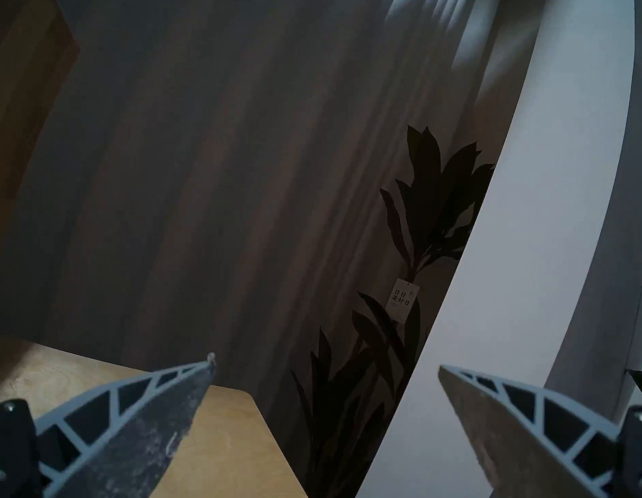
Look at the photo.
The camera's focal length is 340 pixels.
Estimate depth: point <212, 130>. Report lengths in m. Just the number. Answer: 0.975
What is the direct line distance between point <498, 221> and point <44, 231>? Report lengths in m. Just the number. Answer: 1.073
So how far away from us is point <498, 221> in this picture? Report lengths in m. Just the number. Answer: 0.533
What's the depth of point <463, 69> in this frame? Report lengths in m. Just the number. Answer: 1.422
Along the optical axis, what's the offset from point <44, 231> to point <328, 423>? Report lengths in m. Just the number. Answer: 0.209
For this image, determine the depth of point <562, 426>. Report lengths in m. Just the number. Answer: 0.063
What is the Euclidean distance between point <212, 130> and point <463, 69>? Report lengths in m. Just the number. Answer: 1.147
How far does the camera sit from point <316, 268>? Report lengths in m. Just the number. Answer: 1.178
